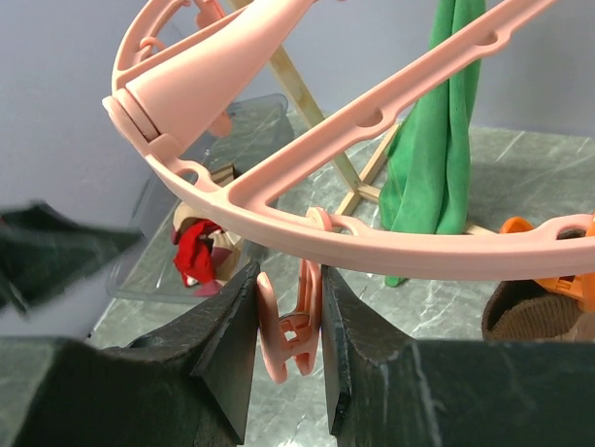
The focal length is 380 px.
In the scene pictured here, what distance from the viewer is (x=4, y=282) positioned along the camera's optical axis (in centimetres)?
30.9

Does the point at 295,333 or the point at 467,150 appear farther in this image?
the point at 467,150

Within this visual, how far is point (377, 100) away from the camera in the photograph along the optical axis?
0.136 meters

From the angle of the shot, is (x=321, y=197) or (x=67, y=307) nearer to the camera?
(x=321, y=197)

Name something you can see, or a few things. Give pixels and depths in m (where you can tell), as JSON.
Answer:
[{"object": "hanging pink clip peg", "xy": [288, 327], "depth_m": 0.139}, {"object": "orange peg", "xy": [594, 288]}, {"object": "ring", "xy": [393, 250]}]

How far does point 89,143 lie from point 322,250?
77.7 centimetres

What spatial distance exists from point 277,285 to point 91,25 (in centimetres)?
58.4

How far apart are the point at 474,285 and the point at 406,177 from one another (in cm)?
17.0

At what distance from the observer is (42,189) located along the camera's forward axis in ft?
2.303

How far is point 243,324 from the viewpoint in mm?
102

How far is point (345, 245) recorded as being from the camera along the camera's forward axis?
0.341 feet

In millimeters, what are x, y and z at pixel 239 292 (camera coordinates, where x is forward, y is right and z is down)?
(109, -17, 19)

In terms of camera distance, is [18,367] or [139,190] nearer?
[18,367]

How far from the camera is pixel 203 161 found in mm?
897

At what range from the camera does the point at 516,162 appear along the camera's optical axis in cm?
54.4

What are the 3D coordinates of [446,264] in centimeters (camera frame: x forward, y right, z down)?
(10.2, 4.0, 1.1)

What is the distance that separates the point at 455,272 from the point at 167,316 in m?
0.696

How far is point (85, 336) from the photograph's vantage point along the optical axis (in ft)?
2.722
